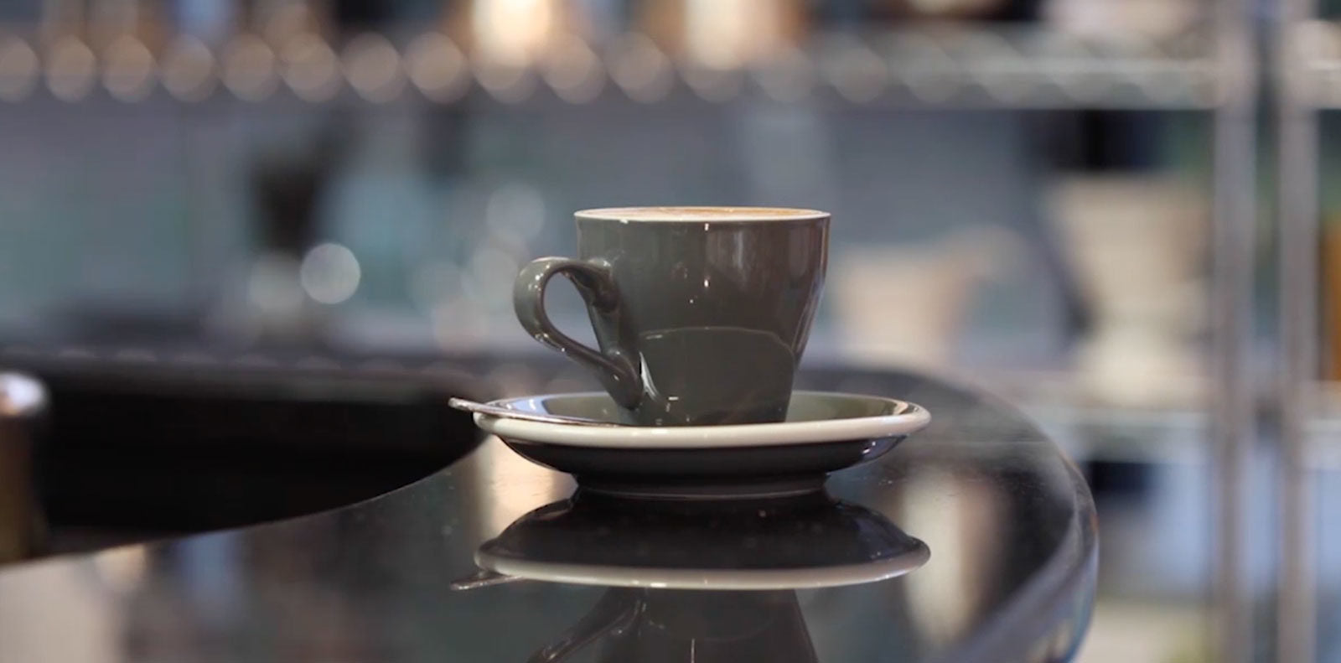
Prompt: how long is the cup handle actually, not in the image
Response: About 5.6 cm.

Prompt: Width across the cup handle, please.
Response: About 2.9 cm.

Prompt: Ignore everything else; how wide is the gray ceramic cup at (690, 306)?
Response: About 6.9 cm.

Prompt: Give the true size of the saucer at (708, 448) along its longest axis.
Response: About 13.2 cm.

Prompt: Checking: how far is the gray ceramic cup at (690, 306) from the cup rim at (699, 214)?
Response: About 3.7 cm.

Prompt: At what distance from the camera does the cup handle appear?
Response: About 81.5 cm.

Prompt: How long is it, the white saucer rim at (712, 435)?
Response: About 13.3 cm.

